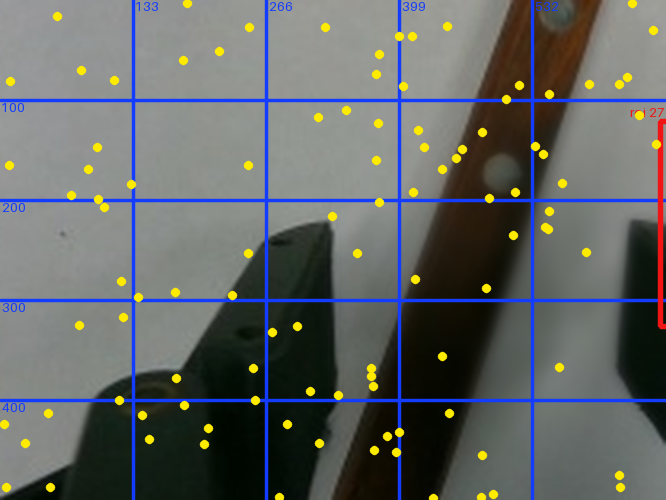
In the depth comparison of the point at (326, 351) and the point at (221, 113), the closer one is the point at (326, 351).
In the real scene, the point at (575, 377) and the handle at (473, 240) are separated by 3 cm, point to point.
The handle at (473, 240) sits 10 cm from the camera.
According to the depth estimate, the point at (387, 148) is 12 cm from the camera.
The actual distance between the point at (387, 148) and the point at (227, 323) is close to 5 cm.
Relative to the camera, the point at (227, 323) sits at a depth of 7 cm.
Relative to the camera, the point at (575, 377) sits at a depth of 12 cm.
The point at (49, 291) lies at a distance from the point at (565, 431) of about 9 cm.
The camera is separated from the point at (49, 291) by 12 cm.
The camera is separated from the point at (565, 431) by 12 cm.
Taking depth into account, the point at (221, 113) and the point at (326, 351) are 5 cm apart.
